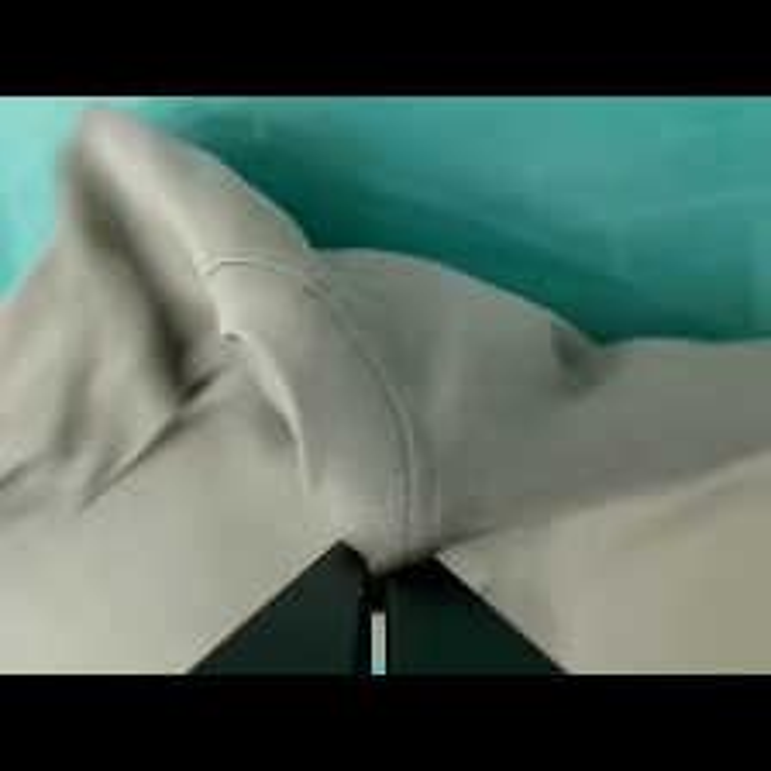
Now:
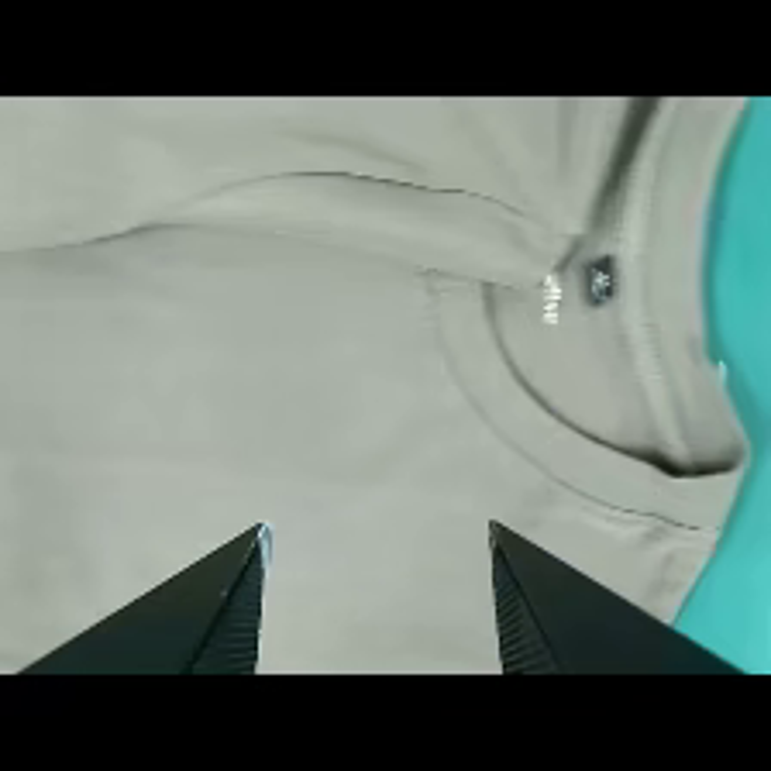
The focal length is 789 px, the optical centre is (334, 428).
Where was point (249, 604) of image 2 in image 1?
on the gripper
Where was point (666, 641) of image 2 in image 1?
on the gripper
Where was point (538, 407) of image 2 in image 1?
out of view
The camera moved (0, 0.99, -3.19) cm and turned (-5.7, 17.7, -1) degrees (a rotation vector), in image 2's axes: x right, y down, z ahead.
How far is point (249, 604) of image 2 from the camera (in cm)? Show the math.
In image 1: it moves with the camera, so can't triangulate
Depth ≈ 14.5 cm
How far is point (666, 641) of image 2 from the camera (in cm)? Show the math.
In image 1: it moves with the camera, so can't triangulate
Depth ≈ 11.2 cm
